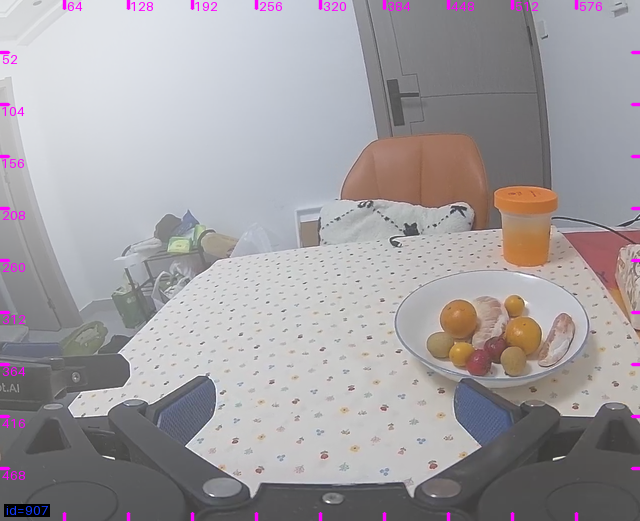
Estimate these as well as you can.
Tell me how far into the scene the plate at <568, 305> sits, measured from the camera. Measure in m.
0.34 meters.

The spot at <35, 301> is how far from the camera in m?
2.44 meters.

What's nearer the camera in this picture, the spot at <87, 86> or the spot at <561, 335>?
The spot at <561, 335>.

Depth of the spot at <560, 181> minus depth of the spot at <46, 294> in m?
-0.89 meters.

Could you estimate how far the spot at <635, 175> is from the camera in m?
0.86 meters.

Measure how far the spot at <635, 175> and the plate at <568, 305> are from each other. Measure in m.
0.96 meters.

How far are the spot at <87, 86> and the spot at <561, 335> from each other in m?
2.68 meters.

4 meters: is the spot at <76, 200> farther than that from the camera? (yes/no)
No.

